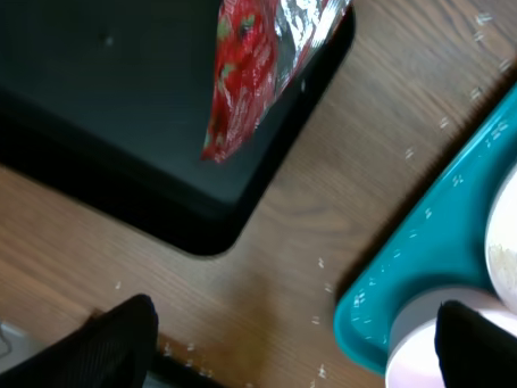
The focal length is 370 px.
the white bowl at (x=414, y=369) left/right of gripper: Right.
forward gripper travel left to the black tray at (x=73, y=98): 17.6 cm.
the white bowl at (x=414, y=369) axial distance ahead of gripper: 11.1 cm.
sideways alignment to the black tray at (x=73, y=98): Left by 15.1 cm.
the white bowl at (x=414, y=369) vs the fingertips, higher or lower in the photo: Lower.
